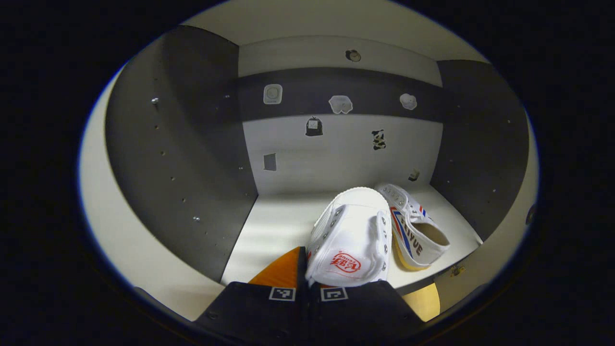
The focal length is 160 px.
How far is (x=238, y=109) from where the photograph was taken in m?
0.260

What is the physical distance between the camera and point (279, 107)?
27.9 centimetres

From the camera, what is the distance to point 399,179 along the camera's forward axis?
349 millimetres

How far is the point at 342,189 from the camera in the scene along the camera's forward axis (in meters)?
0.371

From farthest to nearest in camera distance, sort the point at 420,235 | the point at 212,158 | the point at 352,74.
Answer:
the point at 352,74
the point at 212,158
the point at 420,235

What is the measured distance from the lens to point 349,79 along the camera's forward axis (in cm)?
24.3

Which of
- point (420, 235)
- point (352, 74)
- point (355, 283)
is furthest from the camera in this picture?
point (352, 74)

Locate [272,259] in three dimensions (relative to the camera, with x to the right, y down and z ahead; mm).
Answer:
(-56, 153, 203)

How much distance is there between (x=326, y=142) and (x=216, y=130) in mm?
214

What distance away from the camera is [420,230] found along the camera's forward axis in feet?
0.573

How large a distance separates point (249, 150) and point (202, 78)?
0.209m

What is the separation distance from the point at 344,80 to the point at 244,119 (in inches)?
8.84

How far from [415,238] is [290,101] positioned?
343mm

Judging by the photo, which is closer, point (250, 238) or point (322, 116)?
point (250, 238)

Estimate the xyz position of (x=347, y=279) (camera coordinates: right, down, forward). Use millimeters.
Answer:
(28, 85, 81)

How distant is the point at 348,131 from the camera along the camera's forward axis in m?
0.300

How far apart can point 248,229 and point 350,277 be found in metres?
0.235

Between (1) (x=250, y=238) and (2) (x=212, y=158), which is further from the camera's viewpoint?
(1) (x=250, y=238)

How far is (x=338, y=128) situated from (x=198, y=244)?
329 mm

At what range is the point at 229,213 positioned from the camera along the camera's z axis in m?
0.229

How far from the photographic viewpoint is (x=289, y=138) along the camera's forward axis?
0.311 metres

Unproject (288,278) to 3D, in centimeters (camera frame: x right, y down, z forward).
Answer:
(-1.4, 8.3, 8.4)

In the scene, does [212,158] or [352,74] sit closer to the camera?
[212,158]
